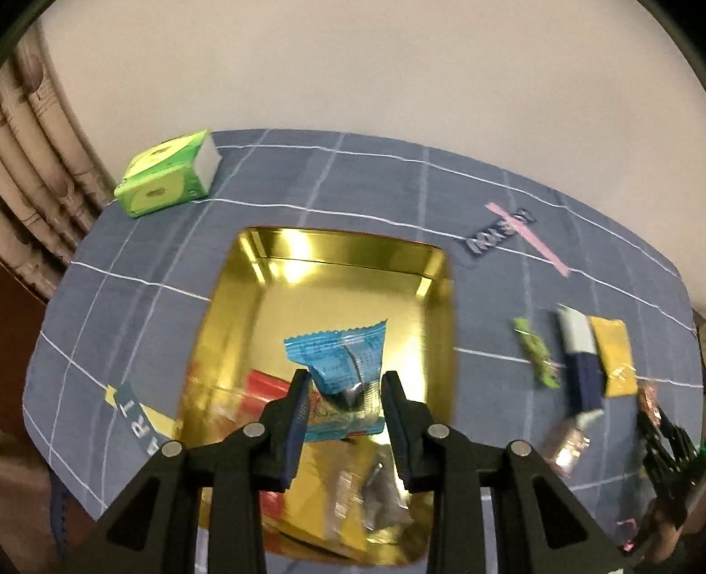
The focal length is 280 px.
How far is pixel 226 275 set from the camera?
20.3cm

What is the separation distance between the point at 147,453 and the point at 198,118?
0.518 metres

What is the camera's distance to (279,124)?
1.266 ft

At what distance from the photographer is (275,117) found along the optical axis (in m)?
0.376

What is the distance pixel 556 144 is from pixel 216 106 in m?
0.547

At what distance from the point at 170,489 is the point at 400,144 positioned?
43.0 cm

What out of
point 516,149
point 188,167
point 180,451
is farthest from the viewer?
point 516,149

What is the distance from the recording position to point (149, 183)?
26.2 cm

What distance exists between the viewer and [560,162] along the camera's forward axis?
0.309 metres

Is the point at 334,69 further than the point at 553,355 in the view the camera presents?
Yes

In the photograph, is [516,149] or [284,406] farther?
[516,149]

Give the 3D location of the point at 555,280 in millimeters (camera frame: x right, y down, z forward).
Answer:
(235, -11, 260)

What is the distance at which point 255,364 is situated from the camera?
21.1 cm

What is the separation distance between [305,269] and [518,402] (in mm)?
230

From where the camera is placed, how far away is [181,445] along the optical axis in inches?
2.37

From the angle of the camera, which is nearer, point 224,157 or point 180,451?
point 180,451

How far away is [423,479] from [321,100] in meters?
0.436

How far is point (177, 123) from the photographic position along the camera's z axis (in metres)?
0.392

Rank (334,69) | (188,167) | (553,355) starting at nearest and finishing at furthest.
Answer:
1. (553,355)
2. (188,167)
3. (334,69)

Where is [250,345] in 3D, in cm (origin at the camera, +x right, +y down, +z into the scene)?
(-8.6, 4.9, 21.9)

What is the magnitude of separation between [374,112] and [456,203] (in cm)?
18.1

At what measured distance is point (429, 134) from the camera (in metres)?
0.354

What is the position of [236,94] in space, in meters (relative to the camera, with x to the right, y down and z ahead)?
(-0.184, -0.315, 0.342)
